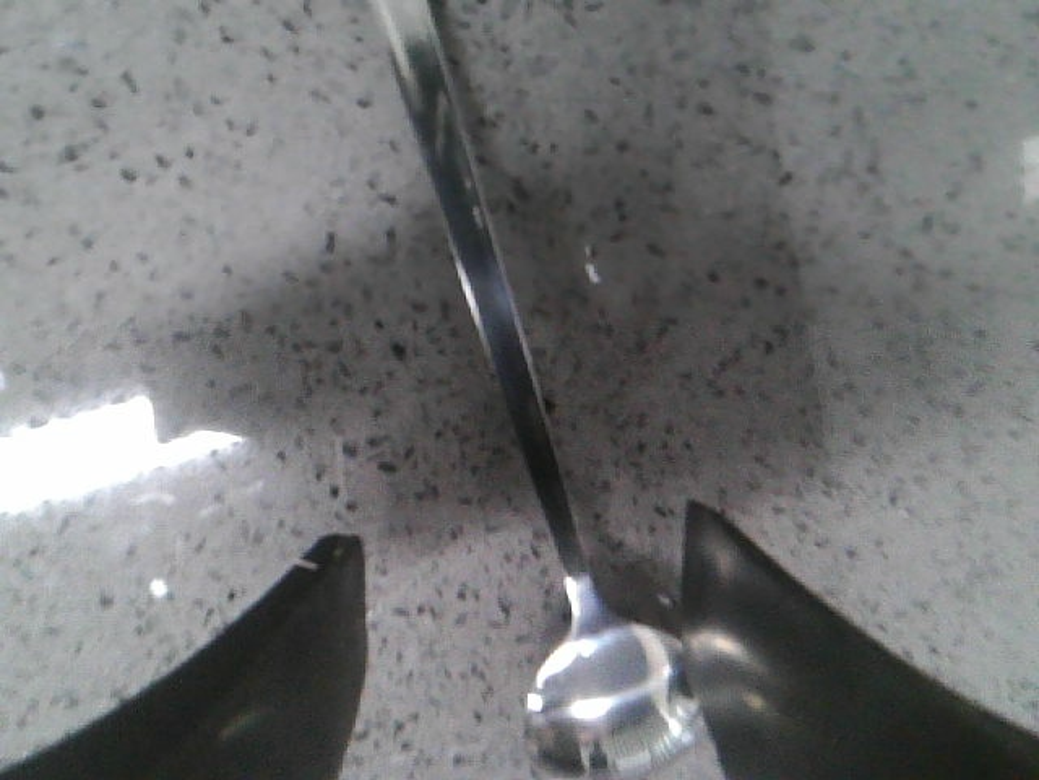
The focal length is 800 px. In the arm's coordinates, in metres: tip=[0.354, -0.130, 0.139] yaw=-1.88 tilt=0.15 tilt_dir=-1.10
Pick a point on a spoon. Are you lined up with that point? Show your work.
Spoon: at (611, 710)
Going straight down, the gripper lands at: (515, 506)
Offset right in the picture ≈ 0.018 m
Offset up in the picture ≈ -0.046 m
Picture right, in the arm's axes = (cos(yaw), sin(yaw)) = (cos(-1.88), sin(-1.88)) = (-0.304, -0.953)
Picture up, in the arm's axes = (-sin(yaw), cos(yaw)) = (0.953, -0.304)
Move = offset right × picture right + offset up × picture up = 0.018 × (-0.304, -0.953) + (-0.046) × (0.953, -0.304) = (-0.049, -0.003) m
Goal = tip + move = (0.354, -0.130) + (-0.049, -0.003) = (0.305, -0.133) m
Distance to move = √((-0.049)² + (-0.003)²) = 0.049 m
Lined up (within 0.02 m)? 0.049 ≥ 0.02, so no
